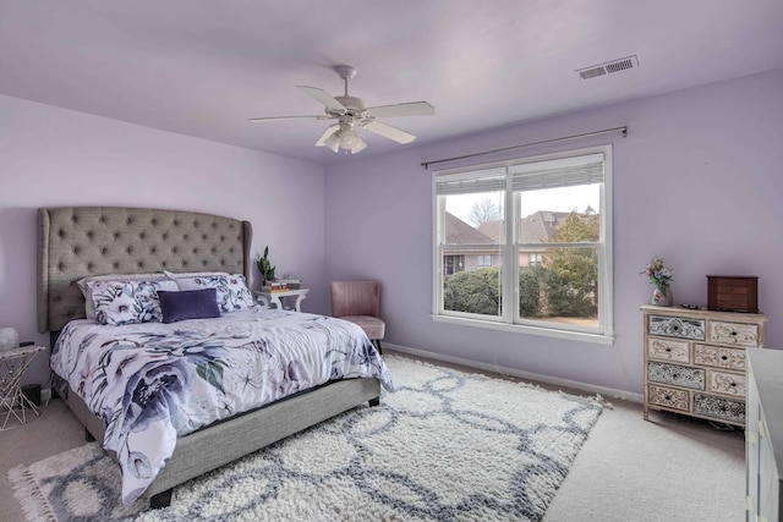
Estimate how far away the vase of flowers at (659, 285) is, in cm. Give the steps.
Endpoints: (654, 258), (669, 306)
Physical span: about 36.4 cm
Span in pixels = sqrt((669 - 654)^2 + (306 - 258)^2) = 50 px
Focal length: about 390 px
Depth = focal length * physical span / span in pixels = 390 * 36.4 / 50 = 283.9 cm
